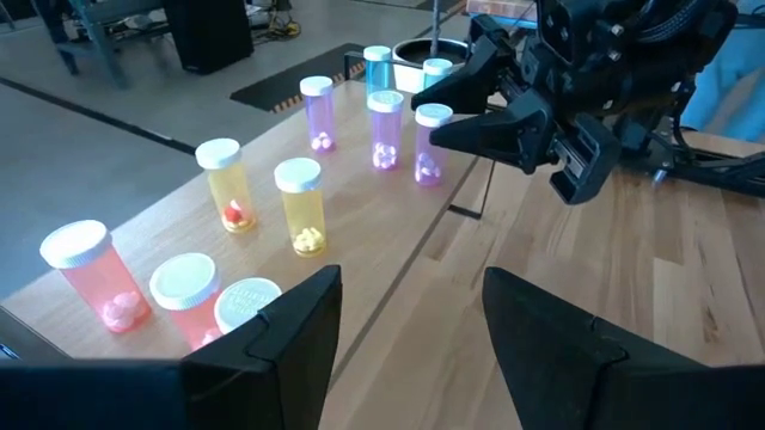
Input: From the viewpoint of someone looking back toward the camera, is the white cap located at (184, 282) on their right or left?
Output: right
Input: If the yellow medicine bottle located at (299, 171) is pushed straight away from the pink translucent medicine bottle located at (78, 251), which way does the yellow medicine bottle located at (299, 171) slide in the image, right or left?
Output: right
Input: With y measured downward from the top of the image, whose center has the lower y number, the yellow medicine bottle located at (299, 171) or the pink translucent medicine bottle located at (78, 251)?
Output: the yellow medicine bottle
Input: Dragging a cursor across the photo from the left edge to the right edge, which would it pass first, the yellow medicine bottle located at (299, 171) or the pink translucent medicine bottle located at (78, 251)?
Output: the pink translucent medicine bottle
